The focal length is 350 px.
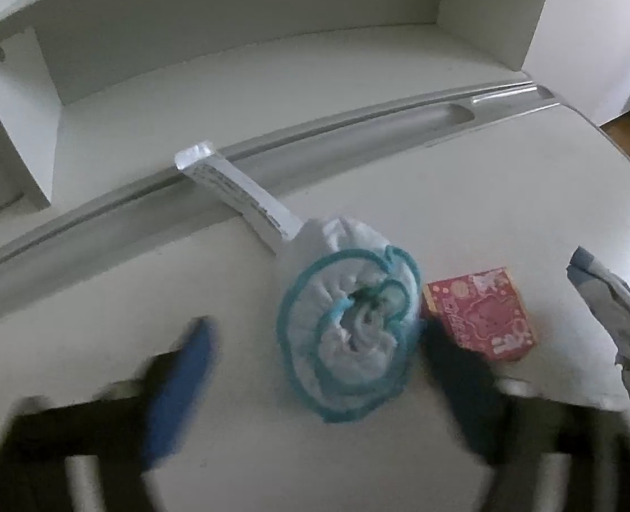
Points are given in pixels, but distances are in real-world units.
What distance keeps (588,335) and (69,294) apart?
290mm

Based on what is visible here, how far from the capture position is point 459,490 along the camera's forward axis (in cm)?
11.1

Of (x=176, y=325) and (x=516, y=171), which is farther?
(x=516, y=171)

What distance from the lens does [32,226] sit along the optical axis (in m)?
0.165

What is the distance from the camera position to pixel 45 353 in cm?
13.0

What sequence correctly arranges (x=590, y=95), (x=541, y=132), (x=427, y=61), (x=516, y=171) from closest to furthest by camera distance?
(x=516, y=171) → (x=541, y=132) → (x=427, y=61) → (x=590, y=95)

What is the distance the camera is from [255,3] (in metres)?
0.266

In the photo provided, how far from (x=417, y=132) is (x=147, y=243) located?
0.195 meters

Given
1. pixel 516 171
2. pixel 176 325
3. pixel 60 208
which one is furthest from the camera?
pixel 516 171

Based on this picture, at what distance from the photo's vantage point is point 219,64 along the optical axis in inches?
10.76

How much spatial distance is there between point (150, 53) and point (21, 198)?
0.582 ft

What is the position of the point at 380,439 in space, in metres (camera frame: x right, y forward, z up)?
(0.026, 0.125, -0.075)

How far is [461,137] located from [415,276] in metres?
0.159

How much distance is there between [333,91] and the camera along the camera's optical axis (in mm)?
253

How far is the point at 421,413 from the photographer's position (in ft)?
0.430

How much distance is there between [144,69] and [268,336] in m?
0.279

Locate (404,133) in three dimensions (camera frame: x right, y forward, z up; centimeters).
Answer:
(6.5, 23.1, 8.8)

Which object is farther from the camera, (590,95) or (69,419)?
(590,95)

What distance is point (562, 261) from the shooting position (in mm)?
177

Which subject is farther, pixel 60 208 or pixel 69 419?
pixel 60 208

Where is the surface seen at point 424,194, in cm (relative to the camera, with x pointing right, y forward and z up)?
(6.6, 19.9, 3.7)

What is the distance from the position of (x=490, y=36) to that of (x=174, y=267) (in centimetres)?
43.4

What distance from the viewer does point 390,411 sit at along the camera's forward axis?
0.132 m
